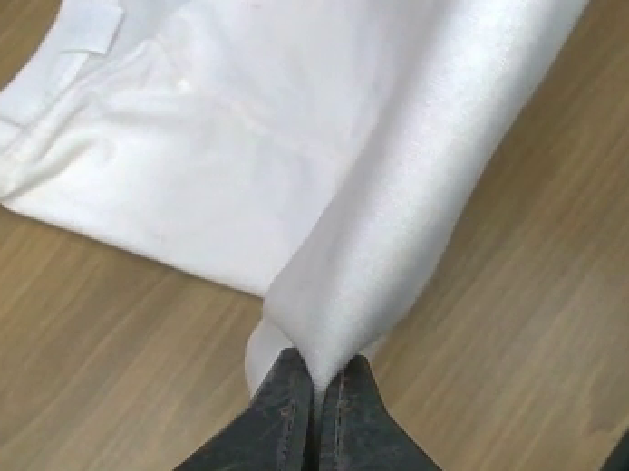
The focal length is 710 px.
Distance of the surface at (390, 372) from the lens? 35.0 cm
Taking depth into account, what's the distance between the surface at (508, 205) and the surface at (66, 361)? 23.7 cm
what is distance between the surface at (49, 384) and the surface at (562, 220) 27.3 cm
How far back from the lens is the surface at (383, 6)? 38.2 cm
